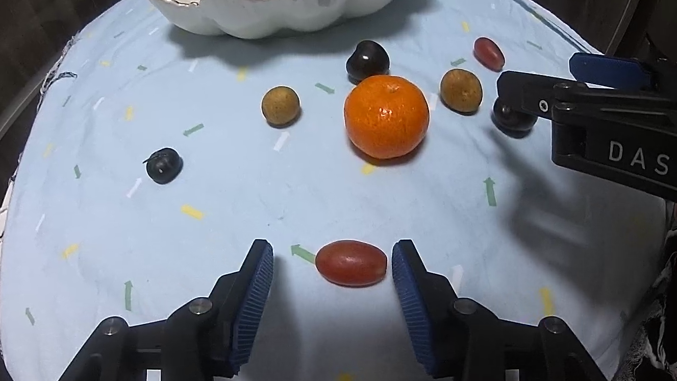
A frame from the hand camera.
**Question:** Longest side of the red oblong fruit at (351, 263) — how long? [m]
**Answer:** 0.029

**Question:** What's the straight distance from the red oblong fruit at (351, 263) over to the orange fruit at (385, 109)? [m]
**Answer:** 0.071

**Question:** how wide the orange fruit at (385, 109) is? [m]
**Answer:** 0.041

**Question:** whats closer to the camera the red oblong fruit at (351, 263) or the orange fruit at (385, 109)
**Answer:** red oblong fruit

